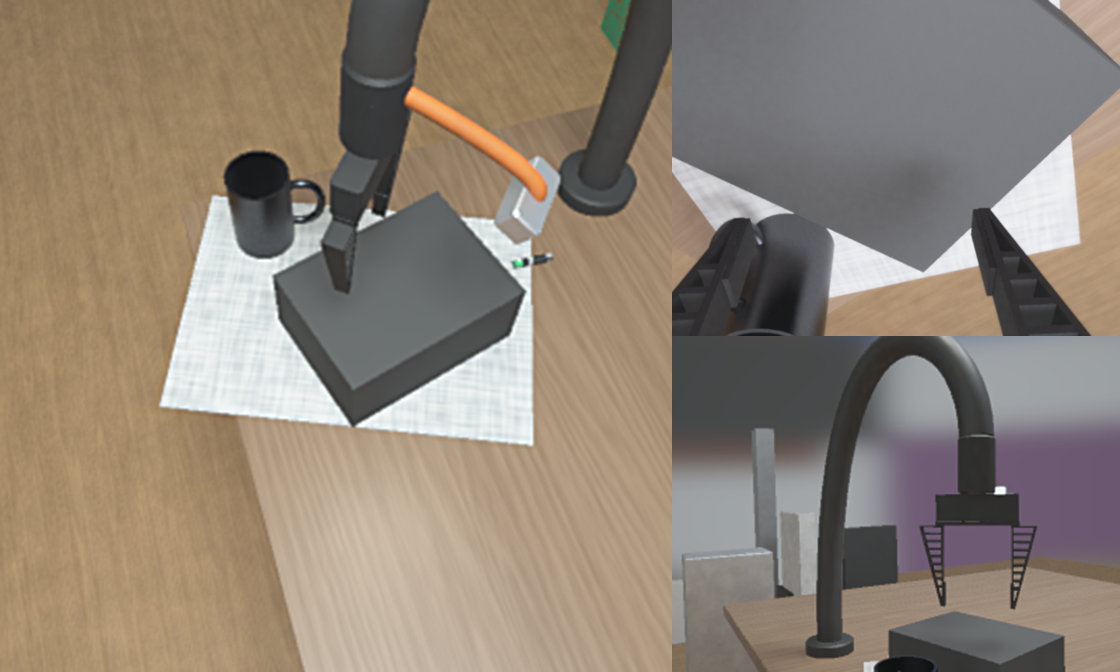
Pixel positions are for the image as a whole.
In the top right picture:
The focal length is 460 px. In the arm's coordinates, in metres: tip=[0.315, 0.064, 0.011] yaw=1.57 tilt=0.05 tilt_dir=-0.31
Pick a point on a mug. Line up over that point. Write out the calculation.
Mug: at (785, 279)
Spot straight below the gripper: (866, 159)
Error right in the picture ≈ -0.061 m
Error up in the picture ≈ -0.112 m
Picture right, in the arm's axes = (cos(yaw), sin(yaw)) = (cos(1.57), sin(1.57)) = (0.001, 1.000)
Picture up, in the arm's axes = (-sin(yaw), cos(yaw)) = (-1.000, 0.001)
Move = error right · picture right + error up · picture up = -0.061 · (0.001, 1.000) + (-0.112) · (-1.000, 0.001) = (0.112, -0.061) m
Goal = tip + move = (0.315, 0.064) + (0.112, -0.061) = (0.427, 0.003) m
Distance to move = √(0.112² + (-0.061)²) = 0.128 m
Lined up to begin with (within 0.02 m)? 0.128 ≥ 0.02, so no
